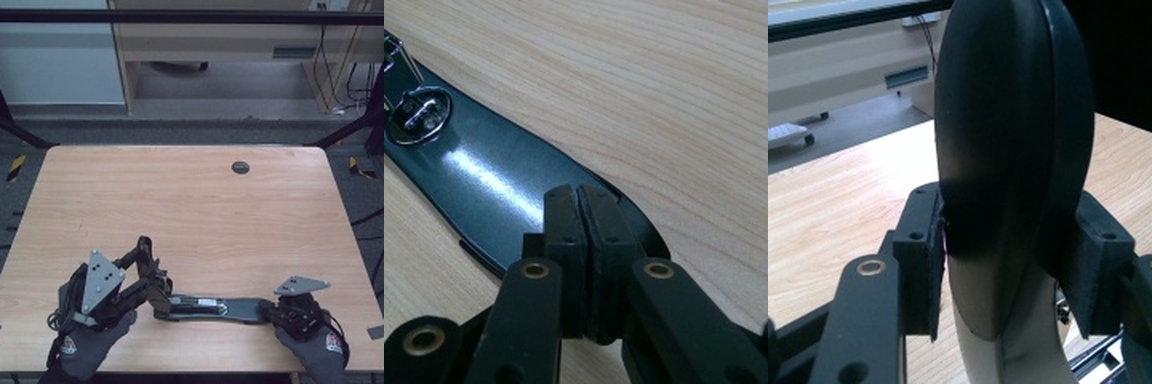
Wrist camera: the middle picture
Q1. Confirm or deny: the metal anvil near column 419, row 112 is wider than 0.01 m.
A1. Yes.

Q2. Could you estimate how far the metal anvil near column 419, row 112 is from the camera? Use m.
A2. Roughly 0.140 m.

